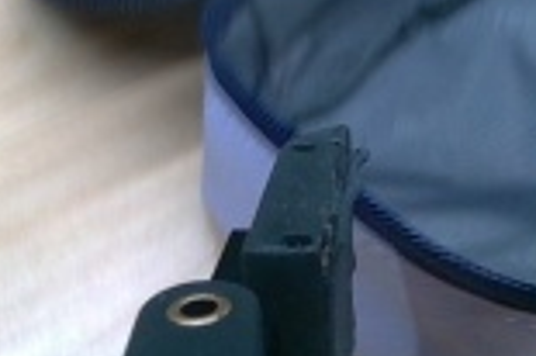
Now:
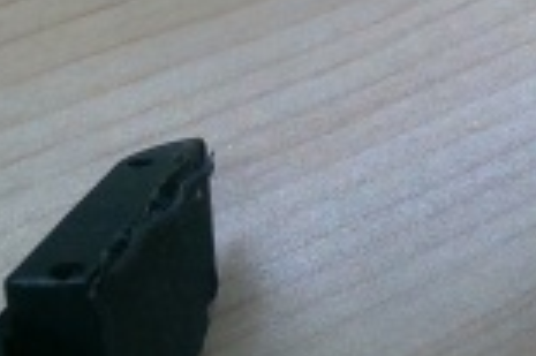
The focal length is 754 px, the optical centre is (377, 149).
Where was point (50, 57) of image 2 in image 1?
out of view
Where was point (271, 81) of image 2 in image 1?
out of view
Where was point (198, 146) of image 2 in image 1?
on the gripper
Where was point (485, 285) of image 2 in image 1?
out of view
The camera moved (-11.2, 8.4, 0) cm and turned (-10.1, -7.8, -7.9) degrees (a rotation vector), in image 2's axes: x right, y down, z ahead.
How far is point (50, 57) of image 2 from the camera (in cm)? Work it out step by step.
Match in image 1: out of view, so can't triangulate
Estimated depth ≈ 12.9 cm
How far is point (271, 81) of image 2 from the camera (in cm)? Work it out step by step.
Match in image 1: out of view, so can't triangulate
Estimated depth ≈ 12.6 cm
